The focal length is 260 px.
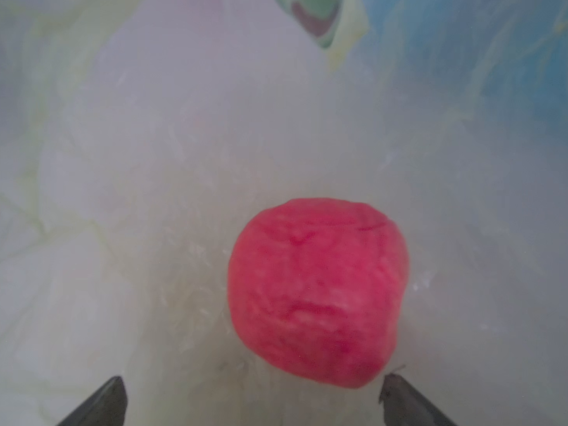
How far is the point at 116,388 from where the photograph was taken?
7.7cm

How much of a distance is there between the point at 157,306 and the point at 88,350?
0.133 feet

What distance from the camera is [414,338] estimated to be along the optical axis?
0.138m

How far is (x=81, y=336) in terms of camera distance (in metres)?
0.129

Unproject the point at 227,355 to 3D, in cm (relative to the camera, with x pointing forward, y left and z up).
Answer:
(12.8, 3.0, -6.9)

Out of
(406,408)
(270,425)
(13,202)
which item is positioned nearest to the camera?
(406,408)

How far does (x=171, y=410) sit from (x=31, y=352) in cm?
8.6

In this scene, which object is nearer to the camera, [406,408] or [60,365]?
[406,408]

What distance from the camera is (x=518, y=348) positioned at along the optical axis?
5.45 inches

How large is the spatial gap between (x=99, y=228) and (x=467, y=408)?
0.223 meters

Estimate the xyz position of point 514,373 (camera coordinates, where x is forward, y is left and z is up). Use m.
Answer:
(0.133, -0.109, -0.072)

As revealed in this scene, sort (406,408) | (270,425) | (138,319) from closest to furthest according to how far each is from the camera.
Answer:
(406,408) < (270,425) < (138,319)

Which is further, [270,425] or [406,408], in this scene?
[270,425]

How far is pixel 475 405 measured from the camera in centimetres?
12.5

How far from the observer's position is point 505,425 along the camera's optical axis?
4.78 inches

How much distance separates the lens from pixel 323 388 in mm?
123

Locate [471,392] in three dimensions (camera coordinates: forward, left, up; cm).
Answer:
(12.7, -8.7, -7.9)

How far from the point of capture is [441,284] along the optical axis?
0.503ft

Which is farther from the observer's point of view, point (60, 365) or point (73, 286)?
point (73, 286)

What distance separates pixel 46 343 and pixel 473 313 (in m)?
0.232

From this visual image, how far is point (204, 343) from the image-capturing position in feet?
0.428

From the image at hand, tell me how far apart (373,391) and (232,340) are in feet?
0.235

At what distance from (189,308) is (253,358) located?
0.144ft
